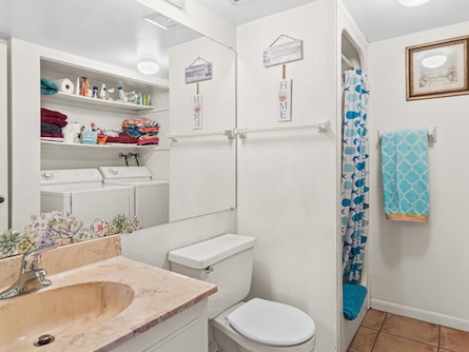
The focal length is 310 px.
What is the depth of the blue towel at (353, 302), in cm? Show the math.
Opposite edges: (353, 284), (353, 320)
True span: about 25.3 cm
Apparent span = 320 - 284 = 36 px
Depth = focal length * true span / apparent span = 310 * 25.3 / 36 = 217.9 cm
